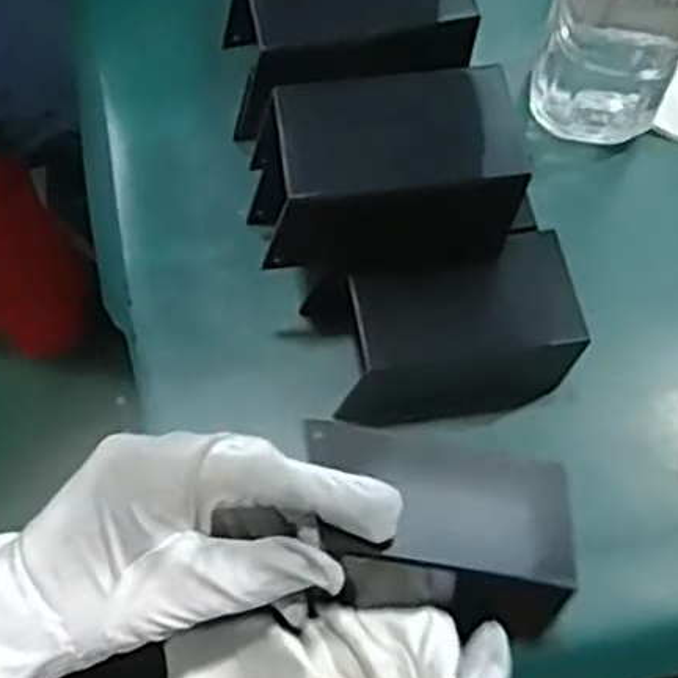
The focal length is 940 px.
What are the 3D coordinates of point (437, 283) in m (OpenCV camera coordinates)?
(0.041, -0.024, 0.408)

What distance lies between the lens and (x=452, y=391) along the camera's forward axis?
0.42 metres

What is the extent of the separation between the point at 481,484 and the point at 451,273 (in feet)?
0.30

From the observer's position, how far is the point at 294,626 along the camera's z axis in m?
0.36

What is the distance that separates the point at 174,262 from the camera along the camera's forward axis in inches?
18.37

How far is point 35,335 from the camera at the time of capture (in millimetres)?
1154

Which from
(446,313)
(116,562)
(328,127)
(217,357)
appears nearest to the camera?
(116,562)

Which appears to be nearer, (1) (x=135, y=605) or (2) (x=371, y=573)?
(1) (x=135, y=605)

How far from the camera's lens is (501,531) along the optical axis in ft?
1.17

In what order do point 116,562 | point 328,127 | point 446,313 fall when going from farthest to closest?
point 446,313, point 328,127, point 116,562

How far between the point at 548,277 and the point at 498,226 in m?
0.04

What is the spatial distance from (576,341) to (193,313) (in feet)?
0.59

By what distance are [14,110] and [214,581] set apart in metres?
0.46

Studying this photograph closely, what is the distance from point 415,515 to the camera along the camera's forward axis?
35.8 cm

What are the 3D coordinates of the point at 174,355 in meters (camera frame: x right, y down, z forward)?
(-0.079, 0.008, 0.449)

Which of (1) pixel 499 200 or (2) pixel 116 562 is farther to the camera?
(1) pixel 499 200

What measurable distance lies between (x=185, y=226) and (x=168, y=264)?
24 mm

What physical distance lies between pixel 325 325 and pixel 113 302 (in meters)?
0.11

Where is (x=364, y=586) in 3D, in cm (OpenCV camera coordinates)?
(1.0, 9.8, 37.9)

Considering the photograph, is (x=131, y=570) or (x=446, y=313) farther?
(x=446, y=313)

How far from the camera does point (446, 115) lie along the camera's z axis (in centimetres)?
36.9

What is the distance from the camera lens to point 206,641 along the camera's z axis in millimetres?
394

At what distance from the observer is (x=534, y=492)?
36.8cm
